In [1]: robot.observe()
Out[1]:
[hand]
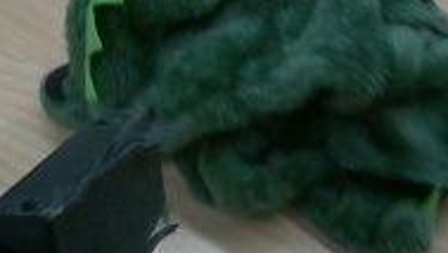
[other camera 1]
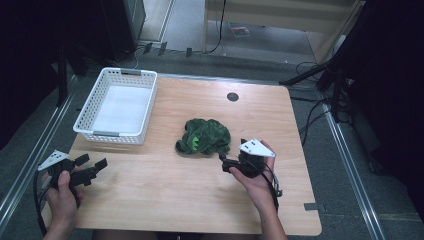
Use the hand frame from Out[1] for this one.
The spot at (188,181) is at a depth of 208 mm.
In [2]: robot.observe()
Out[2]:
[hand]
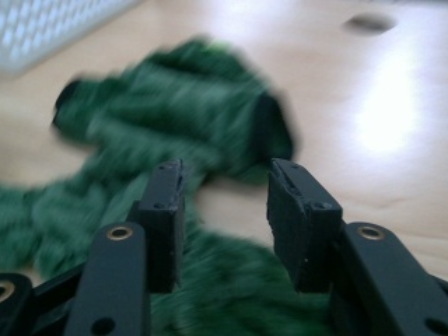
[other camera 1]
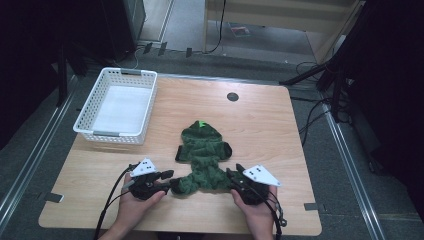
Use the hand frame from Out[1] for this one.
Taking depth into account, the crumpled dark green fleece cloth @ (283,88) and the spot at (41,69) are 151 mm apart.
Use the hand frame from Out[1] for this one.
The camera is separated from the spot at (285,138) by 194 mm.
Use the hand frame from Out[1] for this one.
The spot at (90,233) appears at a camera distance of 76 mm.
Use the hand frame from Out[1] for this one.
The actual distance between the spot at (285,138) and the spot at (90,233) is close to 126 mm.
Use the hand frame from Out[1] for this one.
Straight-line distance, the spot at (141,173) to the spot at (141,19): 124 mm.
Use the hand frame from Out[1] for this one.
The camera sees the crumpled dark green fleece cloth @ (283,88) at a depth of 180 mm.
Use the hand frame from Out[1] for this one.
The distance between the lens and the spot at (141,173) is 88 mm.
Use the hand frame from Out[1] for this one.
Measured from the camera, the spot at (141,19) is 201 mm away.
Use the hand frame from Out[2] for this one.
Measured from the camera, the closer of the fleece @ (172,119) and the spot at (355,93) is the fleece @ (172,119).
